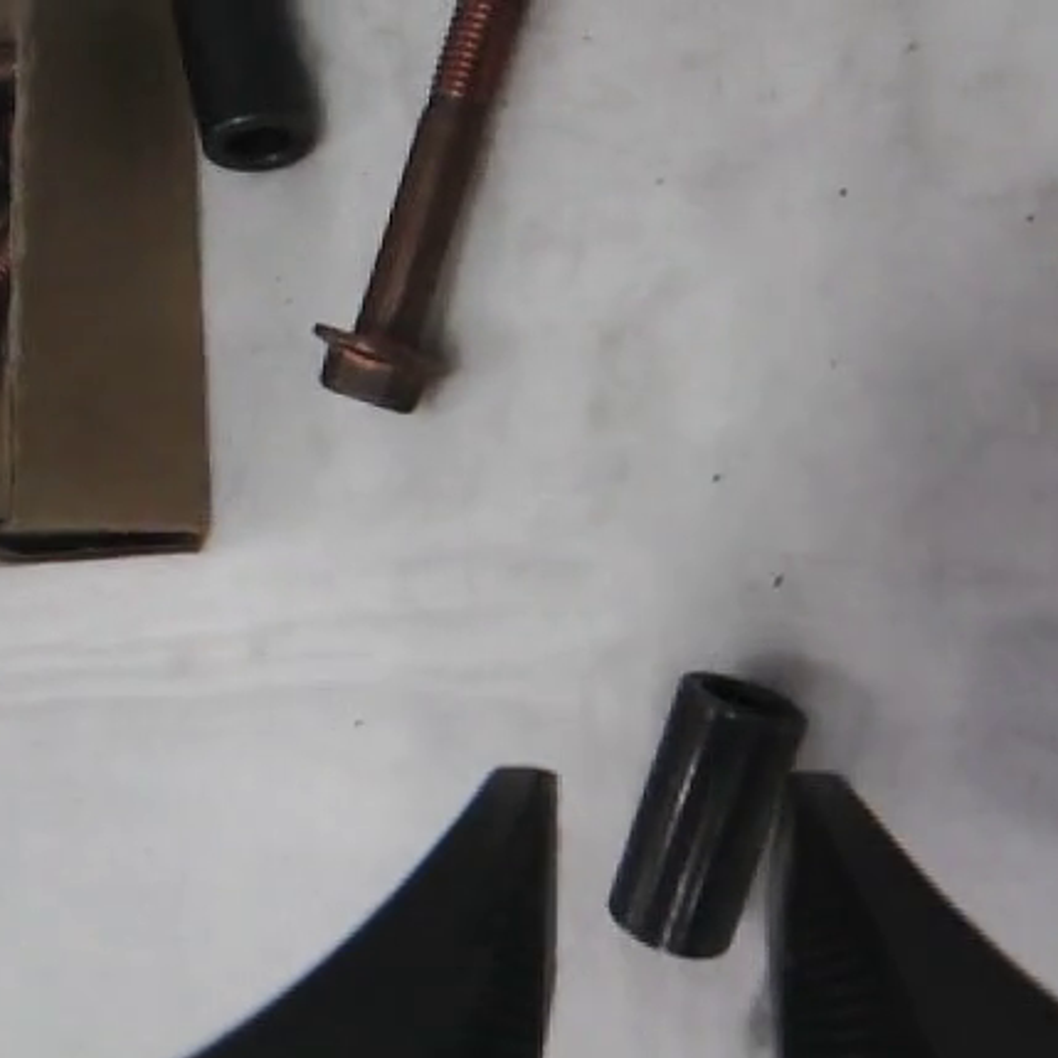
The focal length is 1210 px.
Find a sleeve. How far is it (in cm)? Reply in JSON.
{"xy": [706, 810], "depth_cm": 15.3}
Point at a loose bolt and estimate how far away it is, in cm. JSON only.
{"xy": [425, 225], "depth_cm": 17.9}
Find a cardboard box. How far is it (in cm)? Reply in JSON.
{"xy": [99, 299], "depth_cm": 19.2}
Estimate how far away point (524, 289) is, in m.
0.184
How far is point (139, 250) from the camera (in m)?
0.200
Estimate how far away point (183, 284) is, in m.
0.208
